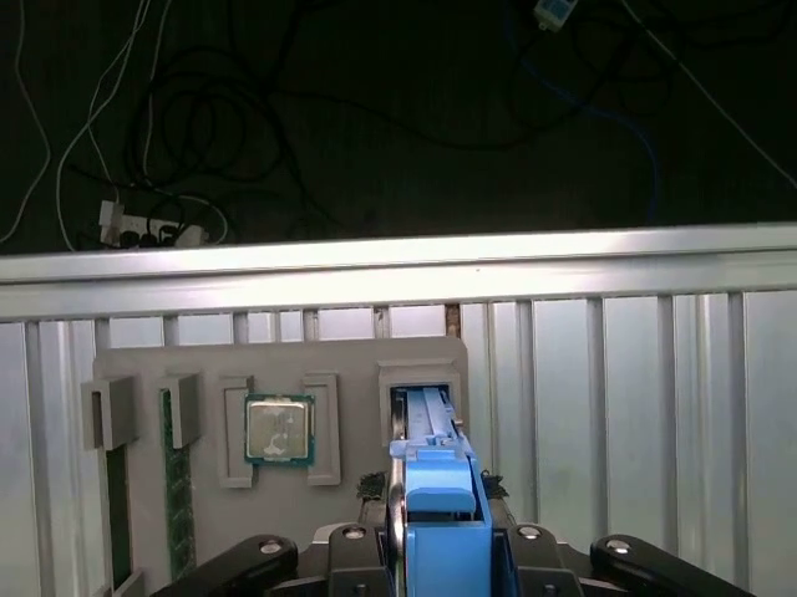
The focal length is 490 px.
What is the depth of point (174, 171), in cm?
111.1
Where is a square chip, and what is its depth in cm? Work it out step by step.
Location: (277, 429)
Opposite edges: (244, 429), (313, 429)
Size in the image = 313 - 244 = 69 px
Actual size ≈ 3.6 cm
Depth = focal length · actual size / size in the image = 490 · 3.6 / 69 = 25.6 cm
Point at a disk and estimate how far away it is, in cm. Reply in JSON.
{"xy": [438, 478], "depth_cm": 12.8}
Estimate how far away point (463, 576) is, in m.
0.116
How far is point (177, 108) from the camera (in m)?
1.105
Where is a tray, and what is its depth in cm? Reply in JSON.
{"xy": [338, 361], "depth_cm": 26.7}
